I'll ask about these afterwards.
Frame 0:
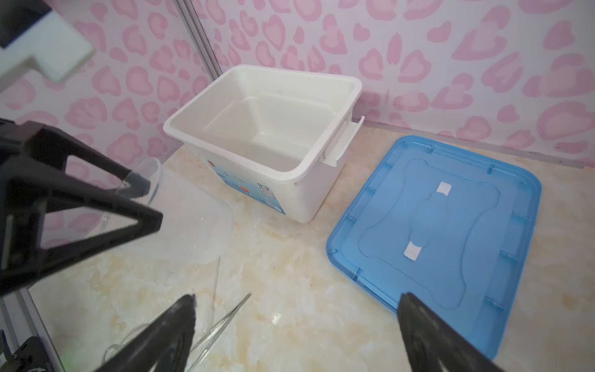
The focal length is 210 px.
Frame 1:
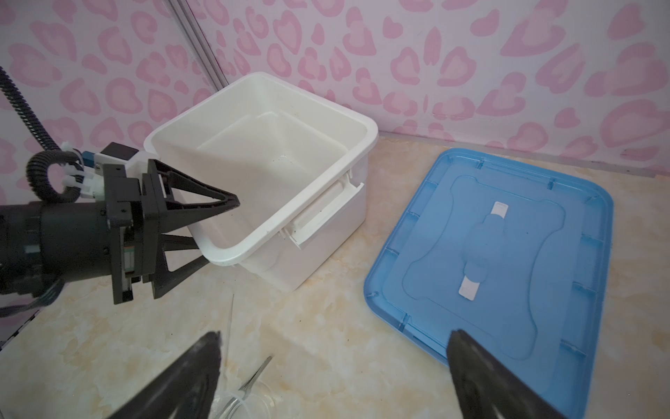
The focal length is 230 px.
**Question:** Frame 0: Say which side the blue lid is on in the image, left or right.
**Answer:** Right

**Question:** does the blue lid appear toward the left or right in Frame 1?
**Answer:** Right

